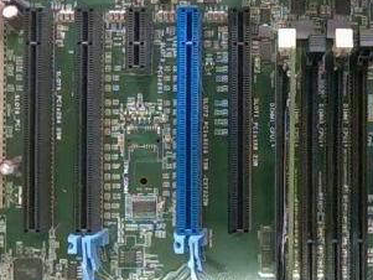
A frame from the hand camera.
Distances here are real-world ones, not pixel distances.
[request] Compute the norm of the vector from pixel [36, 46] to pixel [203, 171]. Roughly is fine. Tell me briefly.
[reply] roughly 85 mm
[request] Could you work out the distance between pixel [149, 185] and pixel [200, 238]? Roughly is fine. Tell me briefly.
[reply] Around 31 mm.
[request] Compute the depth of pixel [218, 276] in camera coordinates. Roughly is fine. Tell me briefly.
[reply] Close to 206 mm.
[request] depth of pixel [189, 134]
Roughly is fine. Tell me briefly.
[reply] That's 200 mm.
